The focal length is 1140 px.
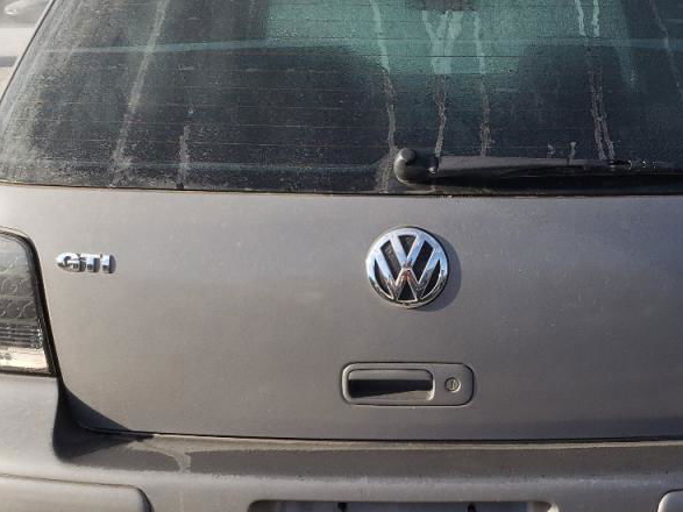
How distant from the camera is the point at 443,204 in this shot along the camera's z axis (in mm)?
1986

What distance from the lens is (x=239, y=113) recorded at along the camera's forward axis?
84.3 inches

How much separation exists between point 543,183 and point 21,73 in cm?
109

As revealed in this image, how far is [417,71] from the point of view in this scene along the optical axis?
2144mm

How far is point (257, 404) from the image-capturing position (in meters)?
2.04

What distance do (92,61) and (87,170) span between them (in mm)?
282

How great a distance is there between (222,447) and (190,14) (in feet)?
2.83

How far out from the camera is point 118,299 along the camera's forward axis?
2.06 meters

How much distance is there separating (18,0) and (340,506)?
3434 centimetres

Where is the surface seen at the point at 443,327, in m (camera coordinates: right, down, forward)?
(0.18, 0.12, 1.96)

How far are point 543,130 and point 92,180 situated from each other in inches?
32.5

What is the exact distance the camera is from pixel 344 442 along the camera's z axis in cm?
203

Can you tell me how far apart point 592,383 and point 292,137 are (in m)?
0.70

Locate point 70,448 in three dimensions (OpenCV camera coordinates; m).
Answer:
(-0.48, 0.34, 2.08)

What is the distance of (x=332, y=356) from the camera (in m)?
1.99

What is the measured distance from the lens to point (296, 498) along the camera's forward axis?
1946 mm

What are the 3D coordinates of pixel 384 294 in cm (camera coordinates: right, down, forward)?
(8, 7, 196)

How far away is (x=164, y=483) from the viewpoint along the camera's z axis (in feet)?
6.52
